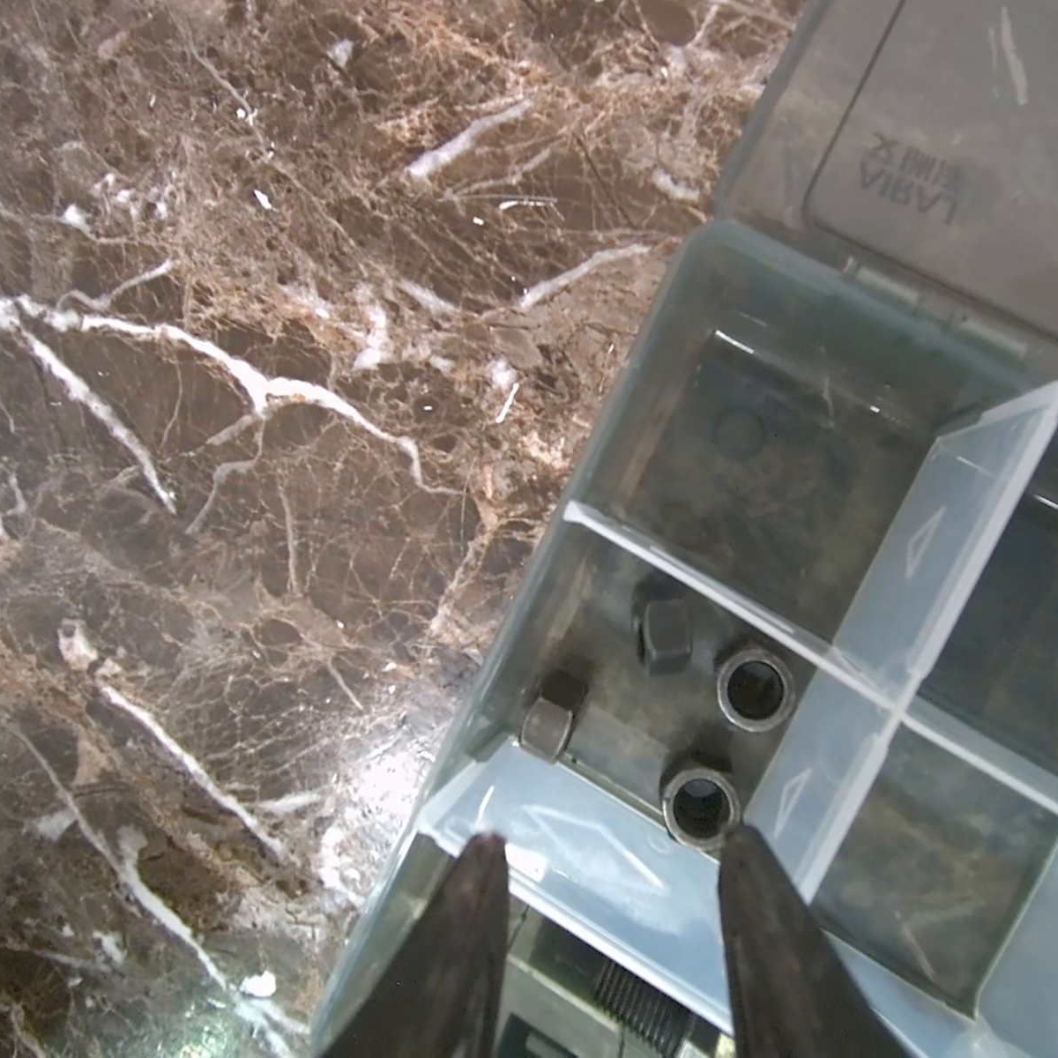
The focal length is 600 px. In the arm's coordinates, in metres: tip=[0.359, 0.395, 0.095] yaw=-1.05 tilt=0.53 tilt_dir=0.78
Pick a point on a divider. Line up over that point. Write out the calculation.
Divider: pixel (594, 852)
Going straight down, the gripper lands at: (649, 726)
Offset right in the picture ≈ -0.010 m
Offset up in the picture ≈ -0.019 m
Picture right, in the arm's axes = (cos(yaw), sin(yaw)) = (cos(-1.05), sin(-1.05)) = (0.498, -0.867)
Picture up, in the arm's axes = (-sin(yaw), cos(yaw)) = (0.867, 0.498)
Move = offset right × picture right + offset up × picture up = -0.010 × (0.498, -0.867) + (-0.019) × (0.867, 0.498) = (-0.021, -0.001) m
Goal = tip + move = (0.359, 0.395) + (-0.021, -0.001) = (0.338, 0.394) m
Length of the move = √((-0.021)² + (-0.001)²) = 0.021 m
Already lined up (within 0.02 m)? 0.021 ≥ 0.02, so no
